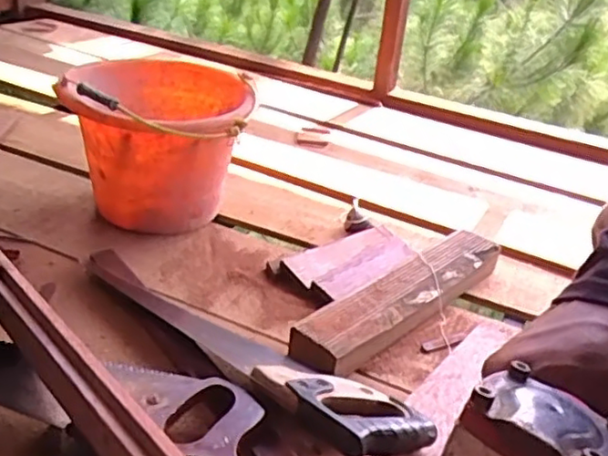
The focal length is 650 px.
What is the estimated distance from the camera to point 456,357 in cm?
74.3

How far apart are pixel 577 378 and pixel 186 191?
0.690 meters

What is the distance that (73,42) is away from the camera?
181.4cm

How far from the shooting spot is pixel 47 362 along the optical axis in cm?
55.4

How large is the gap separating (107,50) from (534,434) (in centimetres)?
182.0

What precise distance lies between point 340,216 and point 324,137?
12.66 inches

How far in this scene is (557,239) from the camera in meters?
1.155

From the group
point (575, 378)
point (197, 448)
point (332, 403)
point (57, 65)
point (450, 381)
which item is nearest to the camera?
point (575, 378)

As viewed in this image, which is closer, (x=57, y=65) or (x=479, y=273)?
(x=479, y=273)

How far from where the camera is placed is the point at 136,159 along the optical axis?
0.852 m

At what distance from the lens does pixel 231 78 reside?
98.3cm

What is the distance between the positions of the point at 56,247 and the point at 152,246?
128 millimetres

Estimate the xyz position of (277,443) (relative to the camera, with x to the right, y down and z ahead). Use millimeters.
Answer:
(-24, 197, 593)

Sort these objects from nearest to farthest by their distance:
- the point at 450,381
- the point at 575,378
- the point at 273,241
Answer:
the point at 575,378 → the point at 450,381 → the point at 273,241

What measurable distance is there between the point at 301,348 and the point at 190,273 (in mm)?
229

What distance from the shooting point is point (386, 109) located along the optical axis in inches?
63.28

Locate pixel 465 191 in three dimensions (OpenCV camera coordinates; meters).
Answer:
(0.297, -0.068, 1.196)

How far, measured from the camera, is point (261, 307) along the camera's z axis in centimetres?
81.3

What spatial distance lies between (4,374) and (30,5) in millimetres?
1800

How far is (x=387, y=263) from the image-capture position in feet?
2.954

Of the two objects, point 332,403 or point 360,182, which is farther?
point 360,182

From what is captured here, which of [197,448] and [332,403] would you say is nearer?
[197,448]

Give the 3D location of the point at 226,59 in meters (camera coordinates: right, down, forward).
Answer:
(-0.206, -0.446, 1.723)
